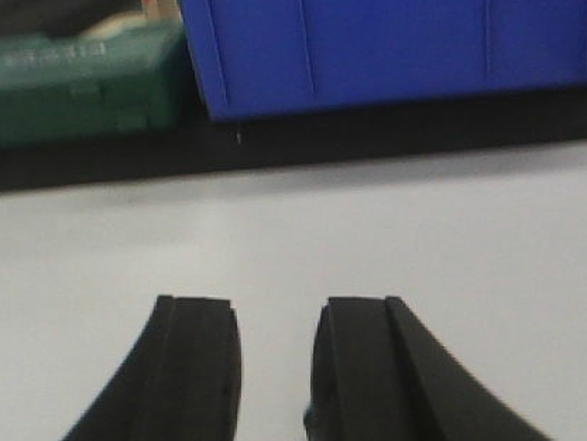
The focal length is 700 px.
- Pixel column 553, row 93 farther than pixel column 43, row 389 by, in centimetres?
- It's 26.4 centimeters deeper.
- Which is farther from the spot the photo was taken from, pixel column 161, row 267 or pixel column 553, row 366?
- Pixel column 161, row 267 is deeper.
- Pixel column 443, row 208 further away than pixel column 486, row 69? True or false?
- False
- Q: distance between pixel column 486, row 69 and pixel column 202, row 2, in centimetres?
- approx 31.3 centimeters
